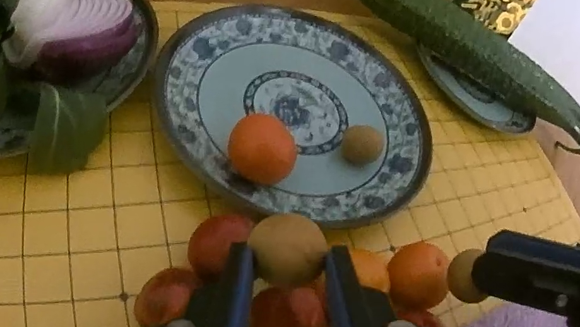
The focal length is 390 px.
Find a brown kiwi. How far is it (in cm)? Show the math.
Position in the image: (362, 143)
Edges: (341, 141), (384, 150)
Apparent size = sqrt((384 - 341)**2 + (150 - 141)**2) = 44 px
Actual size ~ 2.6 cm
Depth = focal length * actual size / apparent size = 390 * 2.6 / 44 = 23.0 cm
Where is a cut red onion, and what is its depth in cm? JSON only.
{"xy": [80, 28], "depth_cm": 16.2}
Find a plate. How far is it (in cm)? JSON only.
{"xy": [478, 98], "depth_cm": 32.6}
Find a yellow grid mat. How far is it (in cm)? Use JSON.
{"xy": [48, 231], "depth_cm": 15.5}
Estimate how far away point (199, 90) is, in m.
0.224
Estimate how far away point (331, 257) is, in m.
0.114
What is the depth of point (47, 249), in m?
0.150
